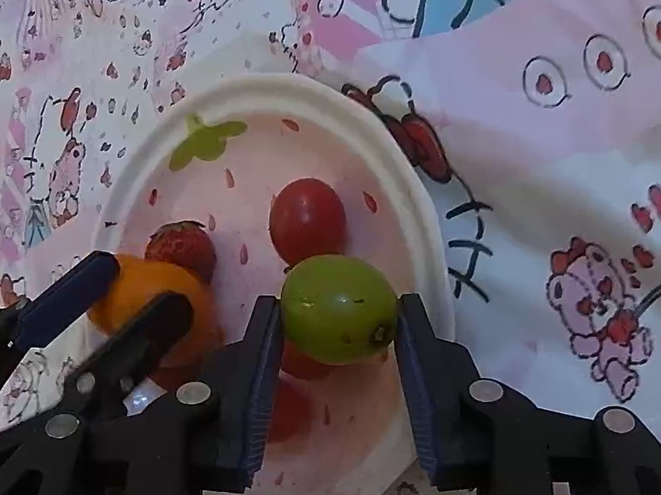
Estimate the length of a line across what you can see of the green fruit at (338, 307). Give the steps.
Actual span ≈ 3.1 cm
Edges: (338, 255), (338, 364)
Span in the image = 364 - 255 = 109 px
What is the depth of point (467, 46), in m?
0.143
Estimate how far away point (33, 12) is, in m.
0.364
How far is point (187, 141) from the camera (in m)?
0.213
